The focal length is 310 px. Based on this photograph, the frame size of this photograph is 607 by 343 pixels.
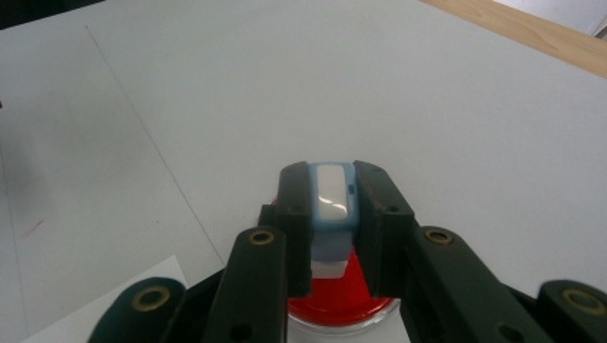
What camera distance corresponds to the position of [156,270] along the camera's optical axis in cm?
16.2

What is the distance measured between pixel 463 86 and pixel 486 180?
89mm

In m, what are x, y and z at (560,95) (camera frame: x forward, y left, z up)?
(0.224, -0.188, 0.056)

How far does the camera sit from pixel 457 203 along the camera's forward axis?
6.91 inches

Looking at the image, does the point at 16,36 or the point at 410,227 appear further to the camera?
the point at 16,36

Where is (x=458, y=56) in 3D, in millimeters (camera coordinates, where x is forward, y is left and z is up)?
(259, -131, 97)

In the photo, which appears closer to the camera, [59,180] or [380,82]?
[59,180]

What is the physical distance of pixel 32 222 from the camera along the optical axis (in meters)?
0.185

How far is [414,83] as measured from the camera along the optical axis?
241 mm

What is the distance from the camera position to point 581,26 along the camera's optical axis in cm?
119.1

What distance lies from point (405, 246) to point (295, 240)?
27 mm

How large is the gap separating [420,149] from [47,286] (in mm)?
225

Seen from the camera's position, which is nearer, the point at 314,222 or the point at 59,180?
the point at 314,222

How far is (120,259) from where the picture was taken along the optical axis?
16.7 cm

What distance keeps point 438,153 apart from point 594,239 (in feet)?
0.287

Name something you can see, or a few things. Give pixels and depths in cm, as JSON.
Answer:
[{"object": "red dish", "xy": [344, 303], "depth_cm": 13.5}]

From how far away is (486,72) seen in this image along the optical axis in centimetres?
24.5

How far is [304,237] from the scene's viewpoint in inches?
3.06
